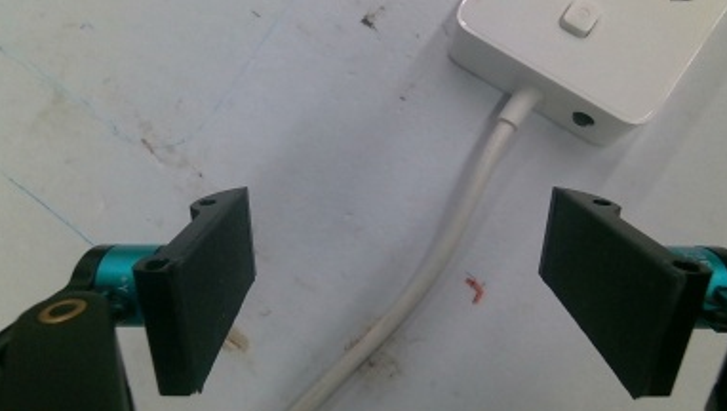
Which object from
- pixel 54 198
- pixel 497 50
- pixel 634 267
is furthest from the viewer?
pixel 54 198

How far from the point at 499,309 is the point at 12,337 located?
0.538ft

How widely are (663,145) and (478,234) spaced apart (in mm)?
88

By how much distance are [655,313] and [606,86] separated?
0.11 m

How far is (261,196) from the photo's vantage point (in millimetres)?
198

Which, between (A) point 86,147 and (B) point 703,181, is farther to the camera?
(A) point 86,147

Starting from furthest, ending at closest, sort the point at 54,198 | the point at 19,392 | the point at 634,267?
the point at 54,198 → the point at 634,267 → the point at 19,392

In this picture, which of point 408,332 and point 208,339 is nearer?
point 208,339

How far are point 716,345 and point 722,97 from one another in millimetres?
104

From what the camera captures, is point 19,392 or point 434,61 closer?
point 19,392

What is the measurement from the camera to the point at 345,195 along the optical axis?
193mm

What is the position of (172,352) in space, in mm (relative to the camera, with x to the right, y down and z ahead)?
(-35, 27, 75)

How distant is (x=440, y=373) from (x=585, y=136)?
12.0 centimetres

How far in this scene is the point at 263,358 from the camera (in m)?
0.19

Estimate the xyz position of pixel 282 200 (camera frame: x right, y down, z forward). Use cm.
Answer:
(-3.8, -0.2, 19.6)

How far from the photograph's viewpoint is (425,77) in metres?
0.20

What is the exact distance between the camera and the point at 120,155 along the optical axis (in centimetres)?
21.0

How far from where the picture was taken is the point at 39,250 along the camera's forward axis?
20.9 centimetres

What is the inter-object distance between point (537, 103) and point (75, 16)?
0.24m

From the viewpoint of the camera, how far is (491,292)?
0.18 meters

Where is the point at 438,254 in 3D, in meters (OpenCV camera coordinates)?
(0.033, 0.021, 0.181)

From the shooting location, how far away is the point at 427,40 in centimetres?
19.7

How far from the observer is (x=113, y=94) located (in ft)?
0.70
